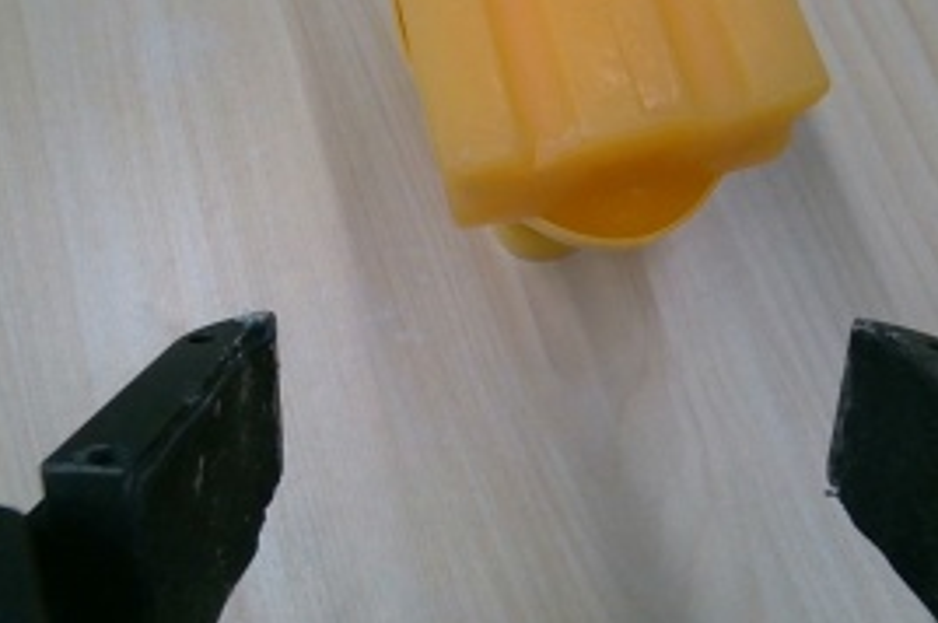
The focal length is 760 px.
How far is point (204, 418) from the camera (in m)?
0.07
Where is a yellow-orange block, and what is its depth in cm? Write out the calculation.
Pixel: (621, 71)
Edges: (411, 63), (820, 63)
Size in pixels = 820 - 411 = 409 px
Actual size: about 7.4 cm
Distance from the camera = focal length * actual size / size in pixels = 760 * 7.4 / 409 = 13.8 cm
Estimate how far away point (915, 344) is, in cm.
8.6
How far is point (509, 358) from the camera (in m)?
0.21
